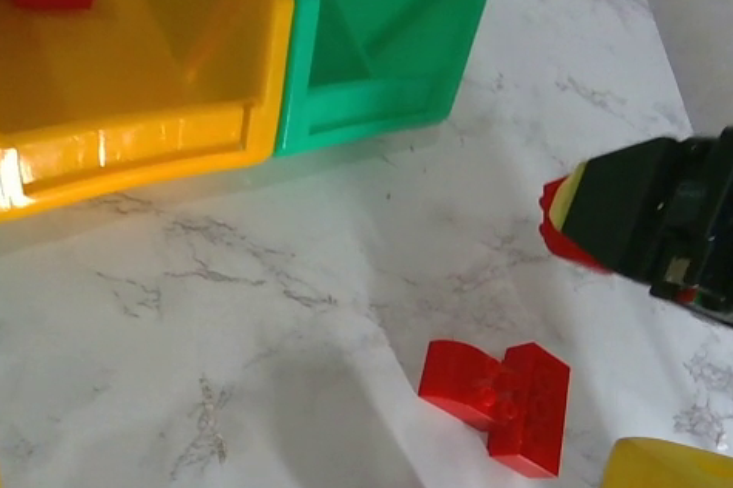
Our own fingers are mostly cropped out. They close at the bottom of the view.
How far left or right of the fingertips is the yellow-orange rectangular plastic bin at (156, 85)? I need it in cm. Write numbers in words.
Seven centimetres to the left.
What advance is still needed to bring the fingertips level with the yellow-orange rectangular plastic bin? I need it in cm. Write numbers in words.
Twenty-one centimetres.
